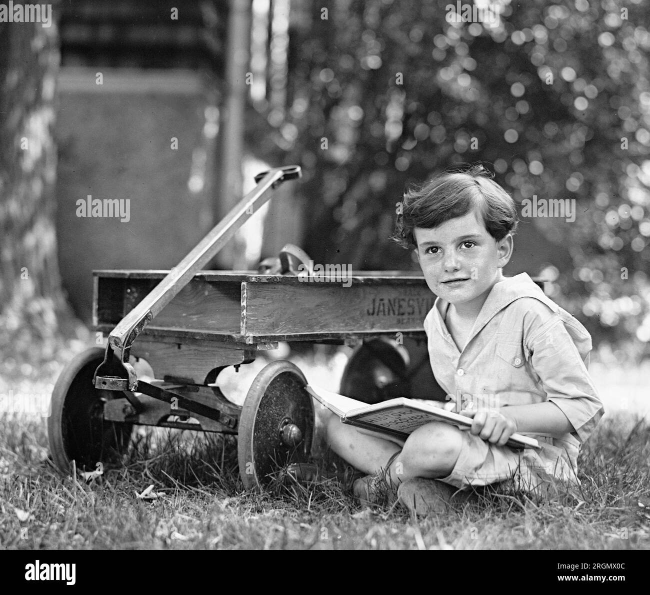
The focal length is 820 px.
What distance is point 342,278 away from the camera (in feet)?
10.6

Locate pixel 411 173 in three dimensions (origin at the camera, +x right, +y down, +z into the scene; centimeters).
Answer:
(78, -112, 741)

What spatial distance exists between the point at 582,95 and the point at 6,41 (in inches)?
180

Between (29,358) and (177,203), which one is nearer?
(29,358)

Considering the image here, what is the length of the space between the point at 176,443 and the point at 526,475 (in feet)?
5.08

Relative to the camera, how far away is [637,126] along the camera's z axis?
7.12 metres

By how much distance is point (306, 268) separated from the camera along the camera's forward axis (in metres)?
3.55

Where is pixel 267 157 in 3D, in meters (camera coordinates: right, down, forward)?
(-0.64, -1.56, 9.20)

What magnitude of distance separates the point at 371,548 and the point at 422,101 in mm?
5555

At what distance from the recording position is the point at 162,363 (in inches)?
126

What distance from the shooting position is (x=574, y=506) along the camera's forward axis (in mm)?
2678

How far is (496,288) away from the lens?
2752 millimetres

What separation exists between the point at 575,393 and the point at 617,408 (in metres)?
2.74

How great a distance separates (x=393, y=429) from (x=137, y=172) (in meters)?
6.16

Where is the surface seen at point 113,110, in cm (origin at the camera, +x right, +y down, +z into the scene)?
(-214, -190, 837)

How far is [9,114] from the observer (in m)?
5.79

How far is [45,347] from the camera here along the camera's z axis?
5.74m

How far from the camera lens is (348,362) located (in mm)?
4160

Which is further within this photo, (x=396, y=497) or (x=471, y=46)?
(x=471, y=46)

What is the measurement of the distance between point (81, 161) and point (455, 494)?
263 inches

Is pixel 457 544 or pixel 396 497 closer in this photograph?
pixel 457 544
